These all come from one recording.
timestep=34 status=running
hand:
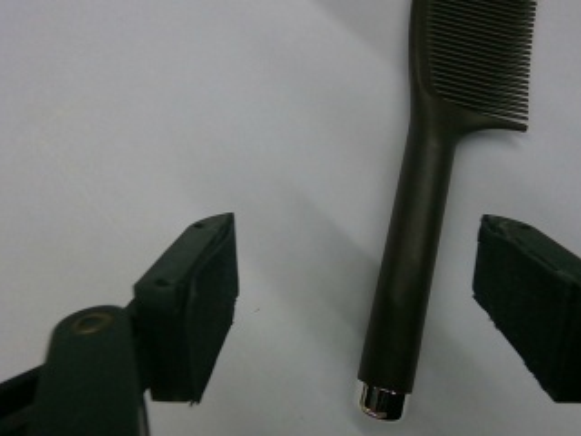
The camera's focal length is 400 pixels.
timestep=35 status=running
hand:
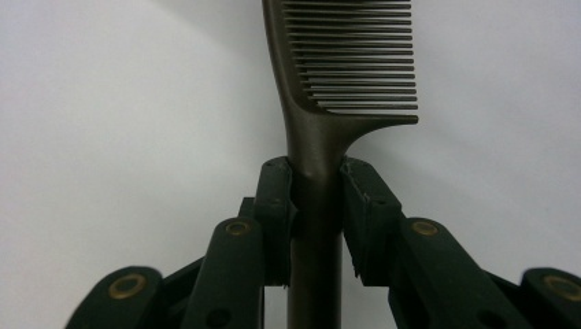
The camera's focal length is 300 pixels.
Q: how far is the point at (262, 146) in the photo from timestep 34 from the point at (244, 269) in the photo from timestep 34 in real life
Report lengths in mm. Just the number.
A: 51
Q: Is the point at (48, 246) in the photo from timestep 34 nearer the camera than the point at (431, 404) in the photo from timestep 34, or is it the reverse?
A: point at (431, 404) in the photo from timestep 34
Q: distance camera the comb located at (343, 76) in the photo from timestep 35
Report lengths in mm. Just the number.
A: 82
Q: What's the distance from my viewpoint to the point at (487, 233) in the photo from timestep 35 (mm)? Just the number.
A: 137
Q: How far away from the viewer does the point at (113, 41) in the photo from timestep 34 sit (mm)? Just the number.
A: 182
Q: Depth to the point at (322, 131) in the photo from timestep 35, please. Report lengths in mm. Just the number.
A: 81
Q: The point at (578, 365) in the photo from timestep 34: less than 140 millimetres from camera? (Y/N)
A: Y
